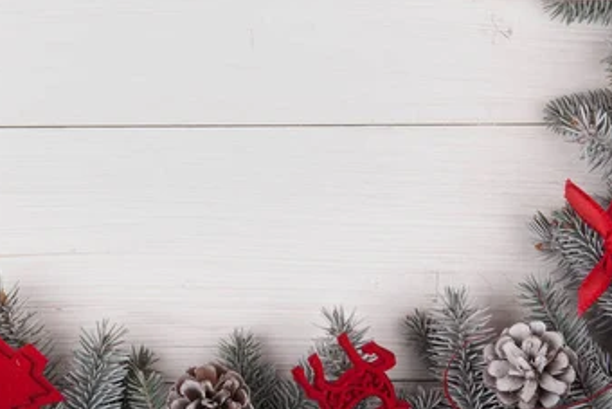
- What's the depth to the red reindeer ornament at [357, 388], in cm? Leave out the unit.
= 76.4
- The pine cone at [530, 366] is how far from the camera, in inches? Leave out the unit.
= 30.3
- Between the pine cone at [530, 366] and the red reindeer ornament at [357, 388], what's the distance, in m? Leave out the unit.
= 0.098
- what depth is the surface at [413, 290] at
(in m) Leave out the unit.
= 0.820
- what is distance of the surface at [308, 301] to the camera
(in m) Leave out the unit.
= 0.820
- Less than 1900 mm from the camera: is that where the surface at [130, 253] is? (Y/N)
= Y.
